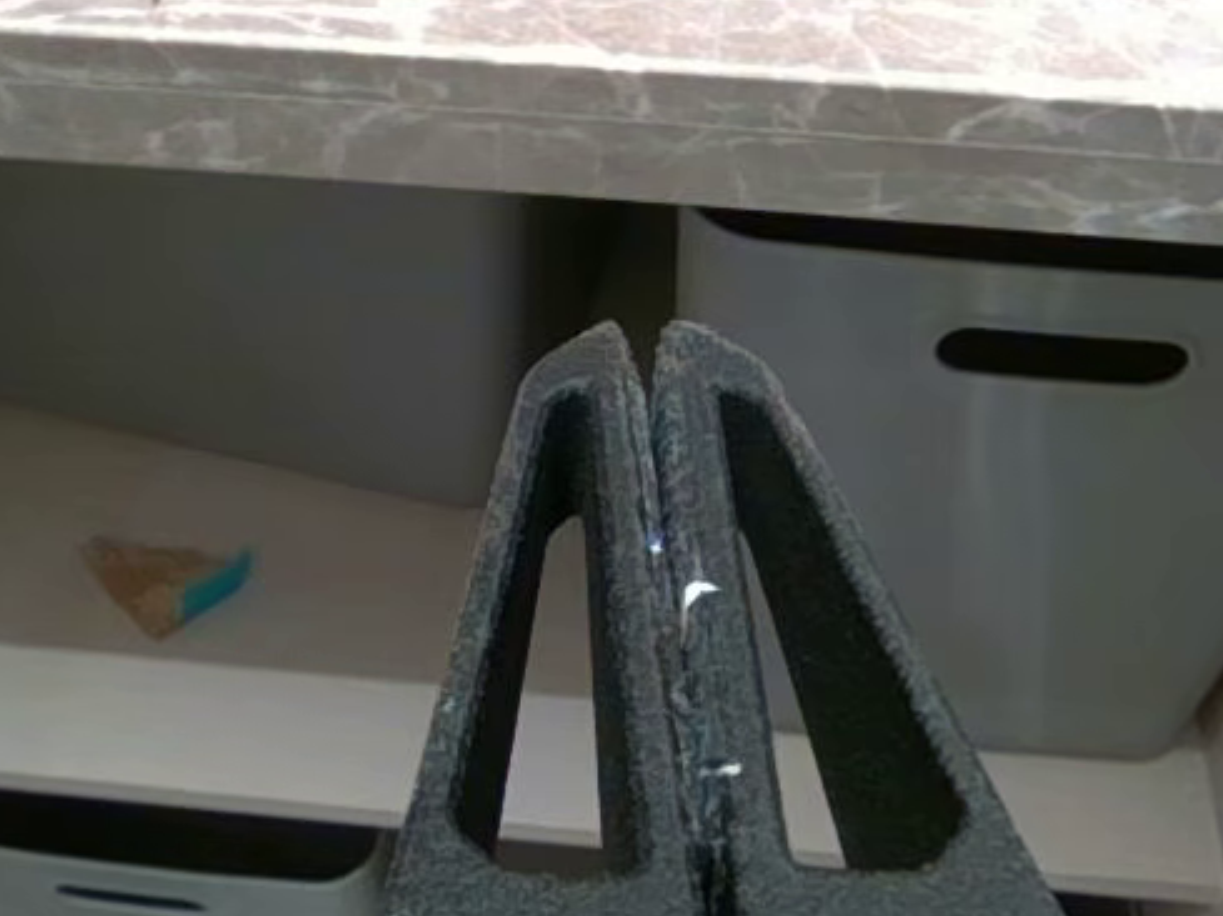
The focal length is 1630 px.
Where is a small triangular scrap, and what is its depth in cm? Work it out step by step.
Pixel: (166, 586)
Edge pixels: (95, 582), (229, 597)
Span in pixels = √((229 − 95)² + (597 − 582)²) = 135 px
Real span ≈ 6.6 cm
Depth = focal length × real span / span in pixels = 1630 × 6.6 / 135 = 79.7 cm
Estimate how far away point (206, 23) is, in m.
0.35
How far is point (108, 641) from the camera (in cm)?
75.9
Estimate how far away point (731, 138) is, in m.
0.35
